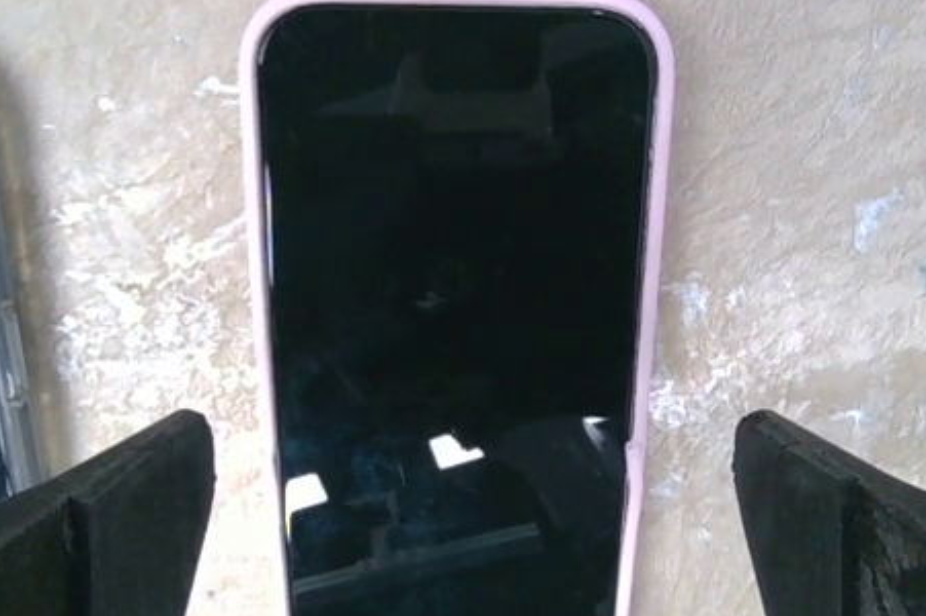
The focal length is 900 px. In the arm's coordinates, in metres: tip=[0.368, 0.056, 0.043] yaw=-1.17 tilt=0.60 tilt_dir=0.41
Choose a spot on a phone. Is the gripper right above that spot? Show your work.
Phone: pixel (456, 107)
Spot straight below the gripper: (475, 381)
Gap right in the image ≈ -0.003 m
Gap up in the image ≈ 0.051 m
Image right, in the arm's axes = (cos(yaw), sin(yaw)) = (cos(-1.17), sin(-1.17)) = (0.390, -0.921)
Image up, in the arm's axes = (-sin(yaw), cos(yaw)) = (0.921, 0.390)
Move = gap right × image right + gap up × image up = -0.003 × (0.390, -0.921) + 0.051 × (0.921, 0.390) = (0.046, 0.023) m
Target = tip + move = (0.368, 0.056) + (0.046, 0.023) = (0.414, 0.079) m
Distance to move = √(0.046² + 0.023²) = 0.051 m
Lined up (within 0.02 m)? 0.051 ≥ 0.02, so no
